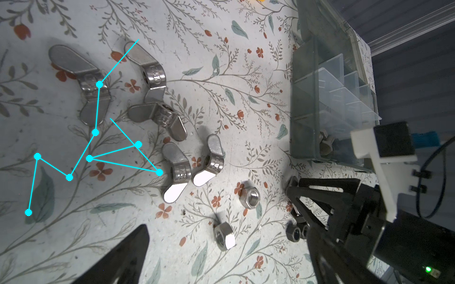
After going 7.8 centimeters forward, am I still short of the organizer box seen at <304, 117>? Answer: yes
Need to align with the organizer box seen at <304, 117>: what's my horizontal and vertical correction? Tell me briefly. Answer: Move 12.6 centimeters right and 0.5 centimeters up.
